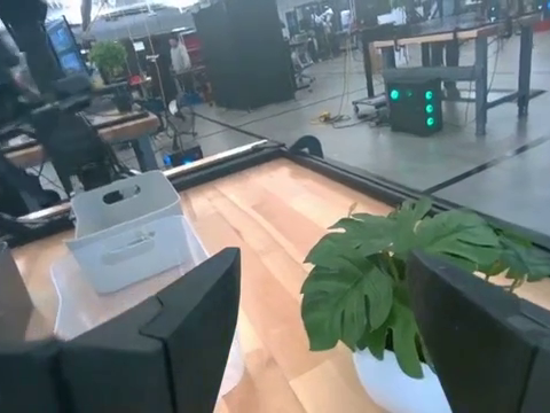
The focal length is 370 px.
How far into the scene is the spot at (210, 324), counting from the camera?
Close to 0.076 m.
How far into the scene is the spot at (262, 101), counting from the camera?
Close to 4.373 m.
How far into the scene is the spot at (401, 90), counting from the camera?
Close to 3.319 m.
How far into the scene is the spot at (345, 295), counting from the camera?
Close to 0.183 m.
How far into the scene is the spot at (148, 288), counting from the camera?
Close to 0.446 m.
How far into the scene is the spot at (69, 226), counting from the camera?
Close to 0.697 m.
